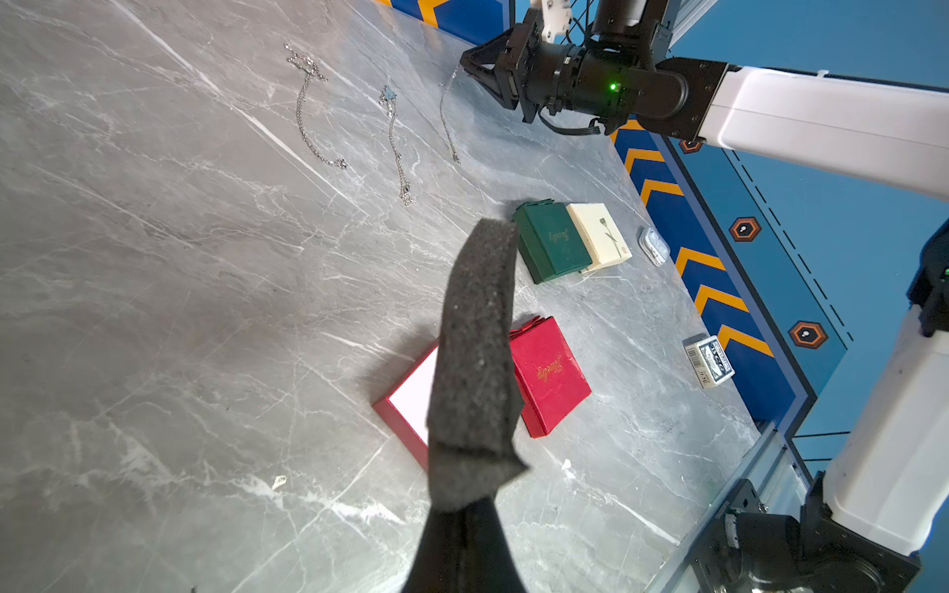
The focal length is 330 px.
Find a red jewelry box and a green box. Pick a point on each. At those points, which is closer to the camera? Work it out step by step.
Red jewelry box: pixel (551, 379), depth ≈ 32.5 cm
Green box: pixel (551, 245), depth ≈ 38.8 cm
Comparison: 32.5 < 38.8
Answer: red jewelry box
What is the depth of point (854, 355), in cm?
52.8
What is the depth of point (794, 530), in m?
0.357
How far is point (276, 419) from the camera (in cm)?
21.2
